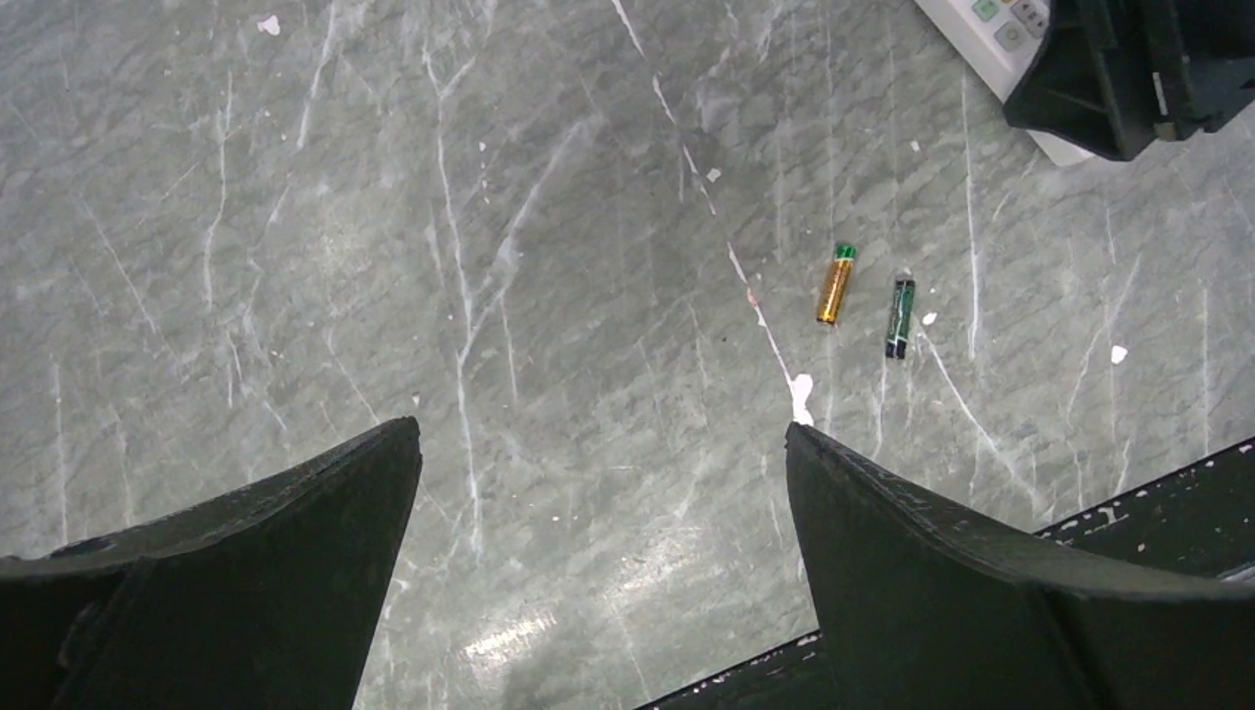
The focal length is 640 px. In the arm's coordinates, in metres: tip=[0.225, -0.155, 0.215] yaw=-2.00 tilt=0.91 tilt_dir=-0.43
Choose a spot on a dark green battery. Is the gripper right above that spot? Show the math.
Dark green battery: pixel (903, 284)
Spot straight below the gripper: (612, 398)
Gap right in the image ≈ 0.156 m
Gap up in the image ≈ 0.064 m
Image right, in the arm's axes = (cos(yaw), sin(yaw)) = (cos(-2.00), sin(-2.00)) = (-0.416, -0.909)
Image up, in the arm's axes = (-sin(yaw), cos(yaw)) = (0.909, -0.416)
Move = gap right × image right + gap up × image up = 0.156 × (-0.416, -0.909) + 0.064 × (0.909, -0.416) = (-0.007, -0.168) m
Target = tip + move = (0.225, -0.155) + (-0.007, -0.168) = (0.218, -0.323) m
Distance to move = √((-0.007)² + (-0.168)²) = 0.168 m
Lined up (within 0.02 m)? 0.168 ≥ 0.02, so no
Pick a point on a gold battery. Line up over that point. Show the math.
Gold battery: pixel (842, 258)
Spot straight below the gripper: (612, 398)
Gap right in the image ≈ 0.123 m
Gap up in the image ≈ 0.077 m
Image right, in the arm's axes = (cos(yaw), sin(yaw)) = (cos(-2.00), sin(-2.00)) = (-0.416, -0.909)
Image up, in the arm's axes = (-sin(yaw), cos(yaw)) = (0.909, -0.416)
Move = gap right × image right + gap up × image up = 0.123 × (-0.416, -0.909) + 0.077 × (0.909, -0.416) = (0.019, -0.144) m
Target = tip + move = (0.225, -0.155) + (0.019, -0.144) = (0.244, -0.299) m
Distance to move = √(0.019² + (-0.144)²) = 0.145 m
Lined up already (within 0.02 m)? 0.145 ≥ 0.02, so no
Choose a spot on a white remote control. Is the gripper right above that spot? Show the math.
White remote control: pixel (1008, 37)
Spot straight below the gripper: (612, 398)
Gap right in the image ≈ 0.191 m
Gap up in the image ≈ 0.180 m
Image right, in the arm's axes = (cos(yaw), sin(yaw)) = (cos(-2.00), sin(-2.00)) = (-0.416, -0.909)
Image up, in the arm's axes = (-sin(yaw), cos(yaw)) = (0.909, -0.416)
Move = gap right × image right + gap up × image up = 0.191 × (-0.416, -0.909) + 0.180 × (0.909, -0.416) = (0.084, -0.248) m
Target = tip + move = (0.225, -0.155) + (0.084, -0.248) = (0.309, -0.403) m
Distance to move = √(0.084² + (-0.248)²) = 0.262 m
Lined up (within 0.02 m)? 0.262 ≥ 0.02, so no
